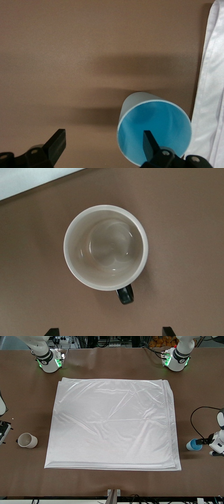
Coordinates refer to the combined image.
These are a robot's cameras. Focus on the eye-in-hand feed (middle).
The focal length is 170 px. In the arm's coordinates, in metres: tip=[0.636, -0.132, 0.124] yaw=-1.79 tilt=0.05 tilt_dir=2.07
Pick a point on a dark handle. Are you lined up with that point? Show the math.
Dark handle: pixel (125, 294)
Where the gripper would land: (118, 291)
Error right in the image ≈ 0.012 m
Error up in the image ≈ 0.014 m
Image right, in the arm's axes = (cos(yaw), sin(yaw)) = (cos(-1.79), sin(-1.79)) = (-0.217, -0.976)
Image up, in the arm's axes = (-sin(yaw), cos(yaw)) = (0.976, -0.217)
Move = error right × image right + error up × image up = 0.012 × (-0.217, -0.976) + 0.014 × (0.976, -0.217) = (0.011, -0.015) m
New position = tip + move = (0.636, -0.132) + (0.011, -0.015) = (0.647, -0.147) m
Distance to move = √(0.011² + (-0.015)²) = 0.019 m
Lined up (within 0.02 m)? 0.019 < 0.02, so yes
